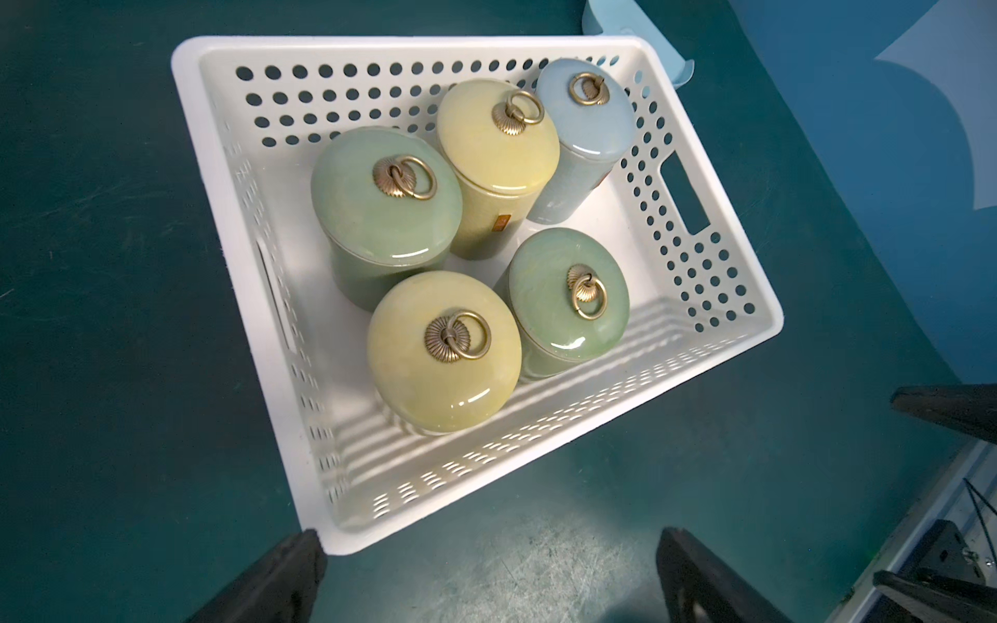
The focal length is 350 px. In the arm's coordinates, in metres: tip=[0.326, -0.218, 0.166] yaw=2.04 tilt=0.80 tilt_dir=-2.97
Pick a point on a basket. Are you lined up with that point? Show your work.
Basket: pixel (485, 464)
Where the gripper would land if lowered vertically: (445, 499)
Gap right in the picture ≈ 0.023 m
Gap up in the picture ≈ 0.014 m
Picture right, in the arm's axes = (cos(yaw), sin(yaw)) = (cos(2.04), sin(2.04)) = (-0.452, 0.892)
Picture up, in the arm's axes = (-sin(yaw), cos(yaw)) = (-0.892, -0.452)
Move = gap right × picture right + gap up × picture up = 0.023 × (-0.452, 0.892) + 0.014 × (-0.892, -0.452) = (-0.023, 0.014) m
Target = tip + move = (0.326, -0.218) + (-0.023, 0.014) = (0.303, -0.204) m
Distance to move = √((-0.023)² + 0.014²) = 0.027 m
Lined up (within 0.02 m)? 0.027 ≥ 0.02, so no
